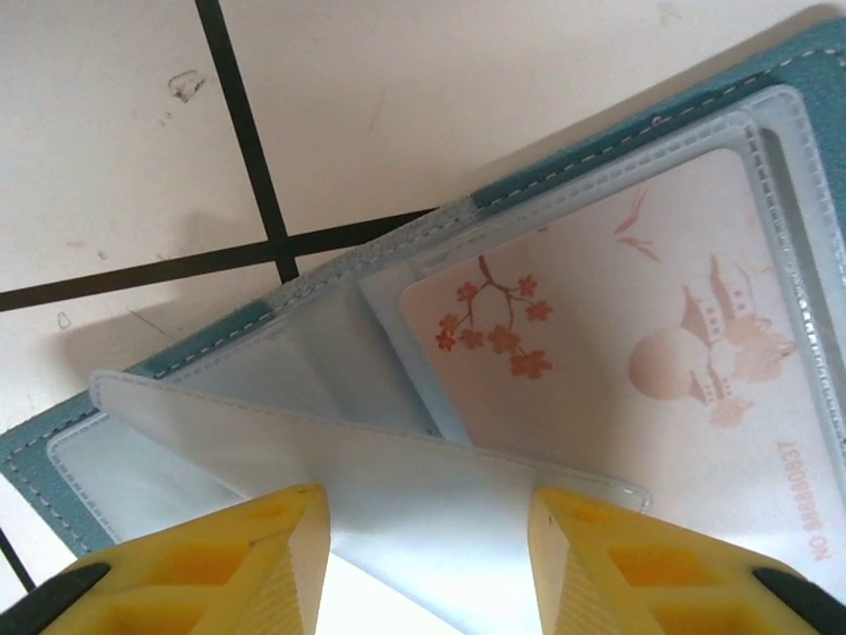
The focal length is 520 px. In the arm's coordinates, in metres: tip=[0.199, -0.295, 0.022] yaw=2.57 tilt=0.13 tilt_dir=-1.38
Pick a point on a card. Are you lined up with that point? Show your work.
Card: pixel (621, 357)
Going straight down, the gripper lands at: (428, 511)
Offset right in the picture ≈ 0.032 m
Offset up in the picture ≈ 0.028 m
Picture right, in the arm's axes = (cos(yaw), sin(yaw)) = (cos(2.57), sin(2.57)) = (-0.841, 0.541)
Picture up, in the arm's axes = (-sin(yaw), cos(yaw)) = (-0.541, -0.841)
Move = offset right × picture right + offset up × picture up = 0.032 × (-0.841, 0.541) + 0.028 × (-0.541, -0.841) = (-0.042, -0.006) m
New position = tip + move = (0.199, -0.295) + (-0.042, -0.006) = (0.157, -0.301) m
Length of the move = √((-0.042)² + (-0.006)²) = 0.042 m
Lined up (within 0.02 m)? 0.042 ≥ 0.02, so no
